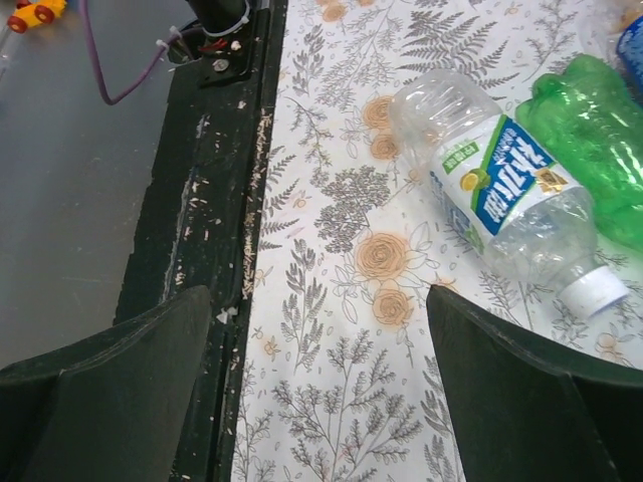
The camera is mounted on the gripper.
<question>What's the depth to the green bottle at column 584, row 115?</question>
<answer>That's 24.4 centimetres.</answer>
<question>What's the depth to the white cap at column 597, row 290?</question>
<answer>That's 20.8 centimetres.</answer>
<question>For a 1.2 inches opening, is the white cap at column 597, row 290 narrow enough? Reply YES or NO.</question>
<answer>YES.</answer>
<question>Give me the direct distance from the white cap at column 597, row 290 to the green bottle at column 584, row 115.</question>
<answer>That's roughly 11.3 centimetres.</answer>
